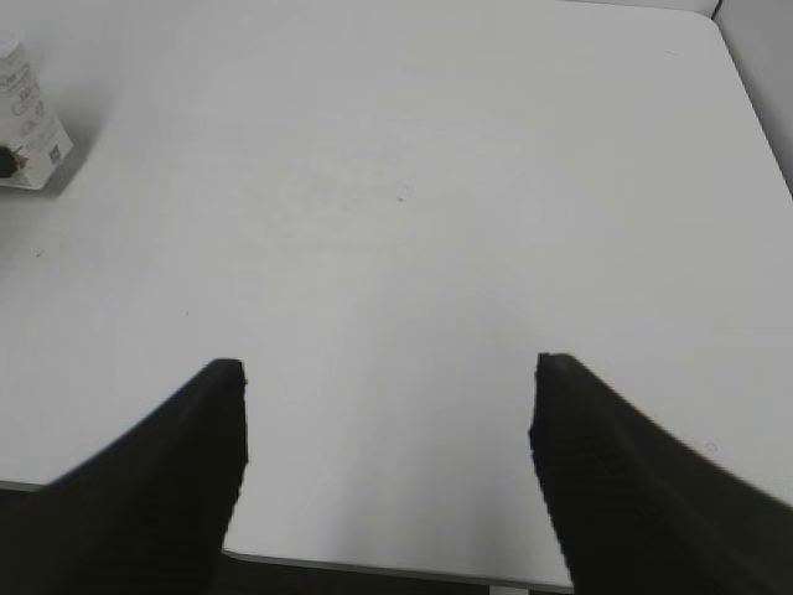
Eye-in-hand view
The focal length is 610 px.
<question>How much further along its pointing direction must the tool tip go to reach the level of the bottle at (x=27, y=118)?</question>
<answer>Estimated 0.31 metres.</answer>
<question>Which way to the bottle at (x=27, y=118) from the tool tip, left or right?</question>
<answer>Looks like left.</answer>
